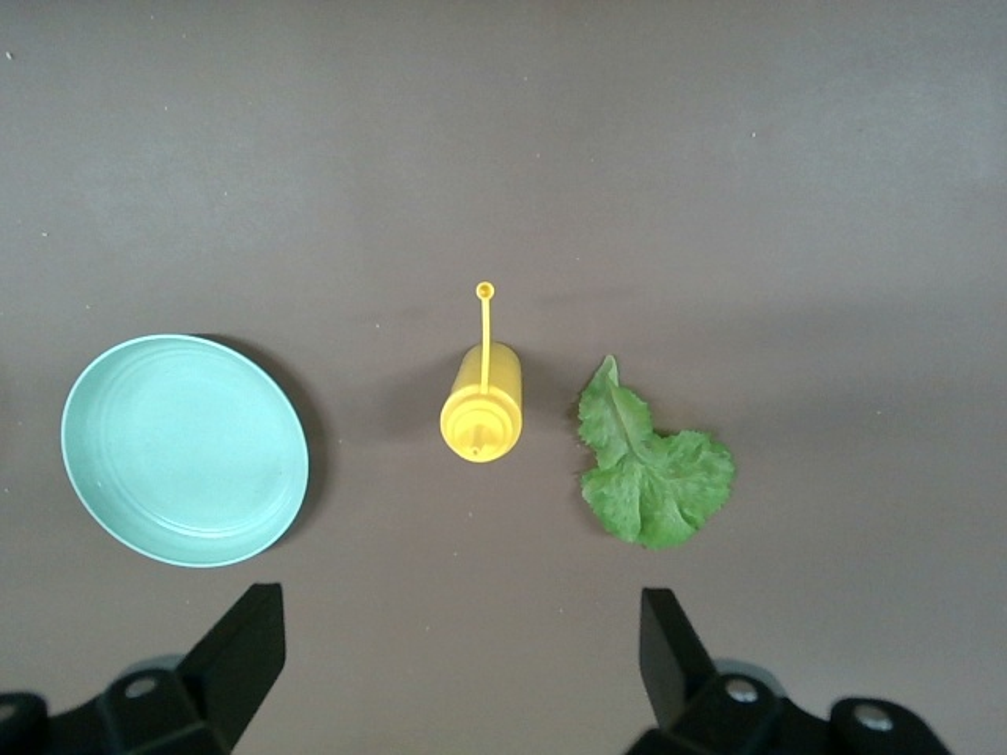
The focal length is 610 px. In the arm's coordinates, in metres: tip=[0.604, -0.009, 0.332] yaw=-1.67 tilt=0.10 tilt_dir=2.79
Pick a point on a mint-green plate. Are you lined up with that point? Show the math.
Mint-green plate: pixel (186, 449)
Spot straight below the gripper: (492, 420)
Offset right in the image ≈ -0.261 m
Offset up in the image ≈ -0.065 m
Image right, in the arm's axes = (cos(yaw), sin(yaw)) = (cos(-1.67), sin(-1.67)) = (-0.099, -0.995)
Image up, in the arm's axes = (-sin(yaw), cos(yaw)) = (0.995, -0.099)
Move = offset right · image right + offset up · image up = -0.261 · (-0.099, -0.995) + (-0.065) · (0.995, -0.099) = (-0.039, 0.266) m
Target = tip + move = (0.604, -0.009) + (-0.039, 0.266) = (0.565, 0.257) m
Distance to move = √((-0.039)² + 0.266²) = 0.269 m
Lined up (within 0.02 m)? 0.269 ≥ 0.02, so no
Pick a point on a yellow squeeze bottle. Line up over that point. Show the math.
Yellow squeeze bottle: pixel (480, 416)
Spot straight below the gripper: (492, 420)
Offset right in the image ≈ -0.006 m
Offset up in the image ≈ 0.002 m
Image right, in the arm's axes = (cos(yaw), sin(yaw)) = (cos(-1.67), sin(-1.67)) = (-0.099, -0.995)
Image up, in the arm's axes = (-sin(yaw), cos(yaw)) = (0.995, -0.099)
Move = offset right · image right + offset up · image up = -0.006 · (-0.099, -0.995) + 0.002 · (0.995, -0.099) = (0.003, 0.006) m
Target = tip + move = (0.604, -0.009) + (0.003, 0.006) = (0.607, -0.003) m
Distance to move = √(0.003² + 0.006²) = 0.007 m
Lined up before moving (within 0.02 m)? 0.007 < 0.02, so yes
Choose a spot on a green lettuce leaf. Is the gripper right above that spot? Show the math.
Green lettuce leaf: pixel (655, 486)
Spot straight below the gripper: (492, 420)
Offset right in the image ≈ 0.127 m
Offset up in the image ≈ -0.098 m
Image right, in the arm's axes = (cos(yaw), sin(yaw)) = (cos(-1.67), sin(-1.67)) = (-0.099, -0.995)
Image up, in the arm's axes = (-sin(yaw), cos(yaw)) = (0.995, -0.099)
Move = offset right · image right + offset up · image up = 0.127 · (-0.099, -0.995) + (-0.098) · (0.995, -0.099) = (-0.110, -0.117) m
Target = tip + move = (0.604, -0.009) + (-0.110, -0.117) = (0.494, -0.126) m
Distance to move = √((-0.110)² + (-0.117)²) = 0.161 m
Lined up (within 0.02 m)? 0.161 ≥ 0.02, so no
